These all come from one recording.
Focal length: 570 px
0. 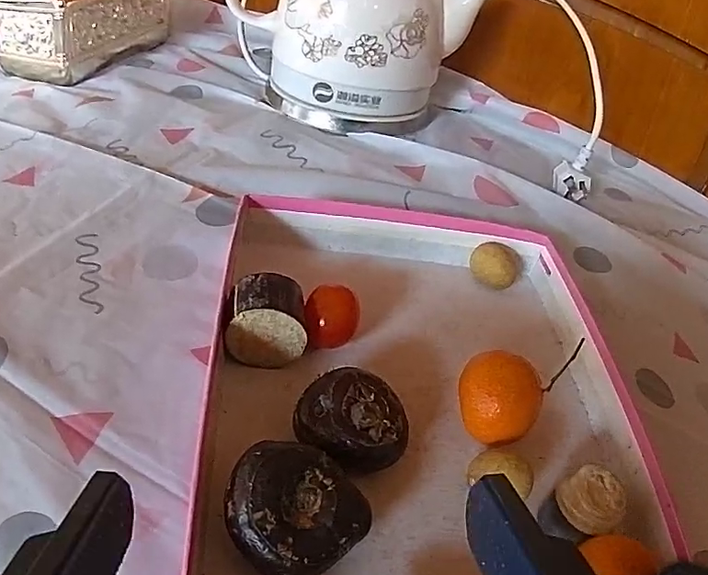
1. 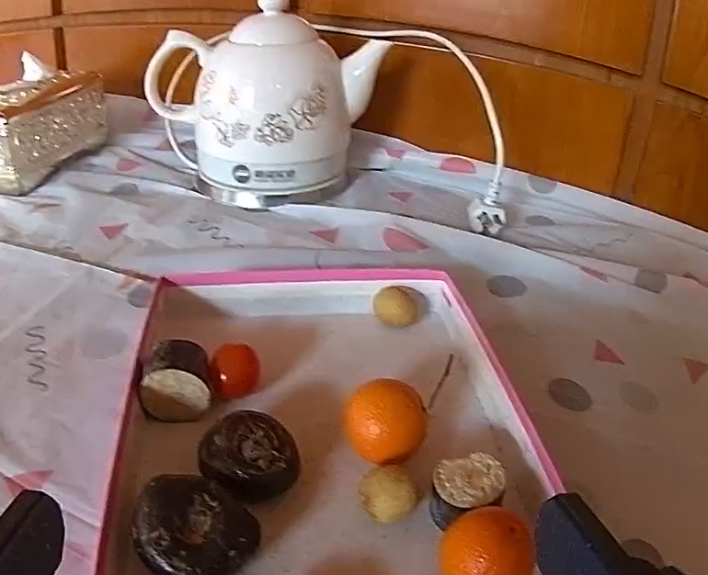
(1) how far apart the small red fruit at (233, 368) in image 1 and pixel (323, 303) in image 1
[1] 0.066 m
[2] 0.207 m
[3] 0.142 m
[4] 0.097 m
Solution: 4
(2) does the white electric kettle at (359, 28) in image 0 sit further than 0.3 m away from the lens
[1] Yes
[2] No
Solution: 1
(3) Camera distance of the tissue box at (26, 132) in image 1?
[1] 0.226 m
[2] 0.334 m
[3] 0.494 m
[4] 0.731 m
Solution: 3
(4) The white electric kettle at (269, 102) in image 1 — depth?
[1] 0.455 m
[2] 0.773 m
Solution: 1
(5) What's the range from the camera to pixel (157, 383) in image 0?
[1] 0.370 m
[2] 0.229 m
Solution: 2
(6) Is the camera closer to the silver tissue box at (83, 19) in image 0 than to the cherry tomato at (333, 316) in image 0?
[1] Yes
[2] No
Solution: 2
